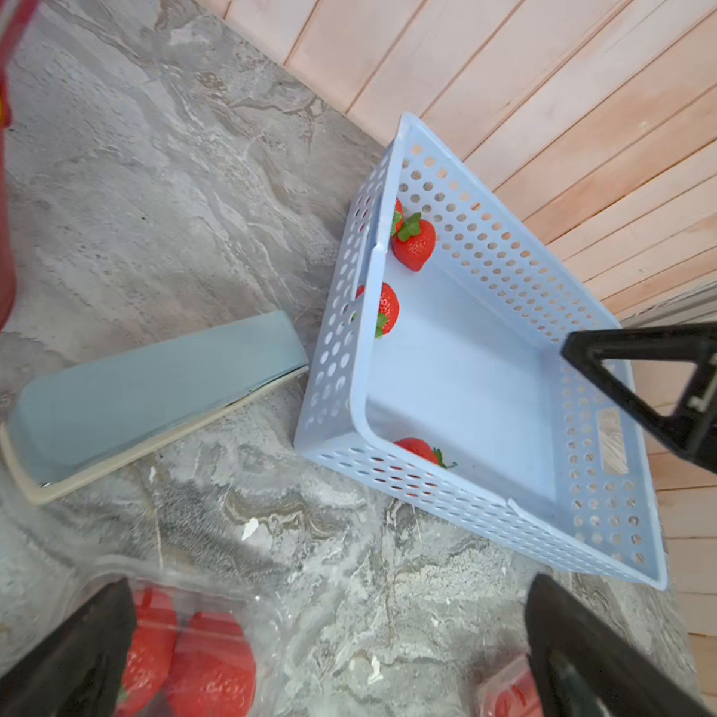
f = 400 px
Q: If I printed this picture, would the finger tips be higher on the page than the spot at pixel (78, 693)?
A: Yes.
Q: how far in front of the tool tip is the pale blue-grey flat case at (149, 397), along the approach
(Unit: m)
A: Roughly 0.076 m.
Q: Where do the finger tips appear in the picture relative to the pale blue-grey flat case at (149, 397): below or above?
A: In the picture, the finger tips are below the pale blue-grey flat case at (149, 397).
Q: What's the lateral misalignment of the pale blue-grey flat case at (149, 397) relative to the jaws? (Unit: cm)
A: 7.1 cm to the left, more or less.
